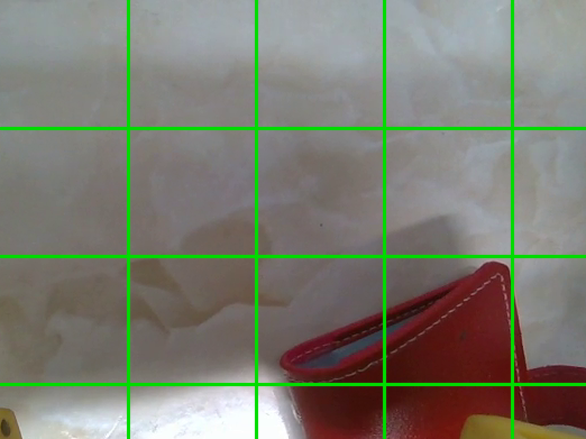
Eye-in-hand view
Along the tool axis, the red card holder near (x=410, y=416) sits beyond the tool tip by 0.018 m.
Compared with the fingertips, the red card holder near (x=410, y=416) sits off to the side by 0.044 m to the right.
